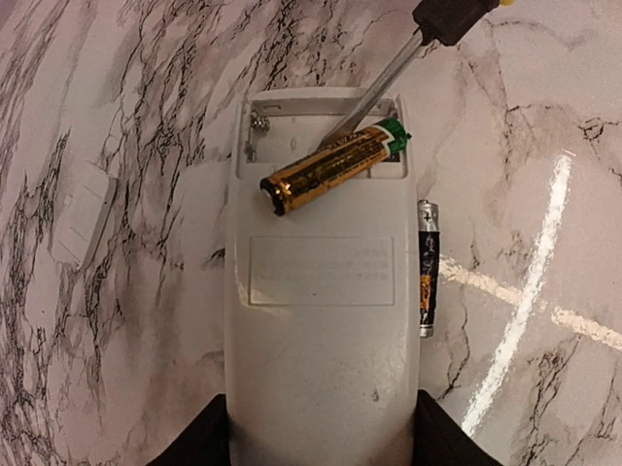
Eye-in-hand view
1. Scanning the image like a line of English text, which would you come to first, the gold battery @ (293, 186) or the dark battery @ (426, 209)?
The gold battery.
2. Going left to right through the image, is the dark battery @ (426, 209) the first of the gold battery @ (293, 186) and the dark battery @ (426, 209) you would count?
No.
